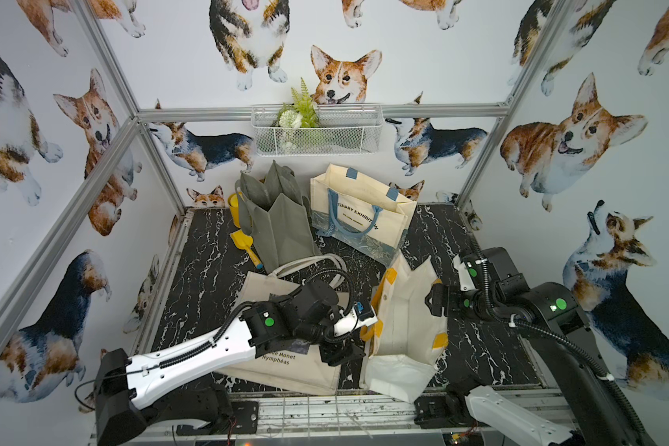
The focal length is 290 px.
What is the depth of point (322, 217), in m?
1.109
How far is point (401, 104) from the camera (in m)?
0.953
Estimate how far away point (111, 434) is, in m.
0.402
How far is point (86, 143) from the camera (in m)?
0.741
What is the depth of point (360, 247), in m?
1.088
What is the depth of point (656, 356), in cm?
57.7
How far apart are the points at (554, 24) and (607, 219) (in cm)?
52.0
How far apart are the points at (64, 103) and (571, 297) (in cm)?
104.9
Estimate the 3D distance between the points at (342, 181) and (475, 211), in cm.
58.8
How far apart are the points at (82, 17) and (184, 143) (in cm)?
40.1
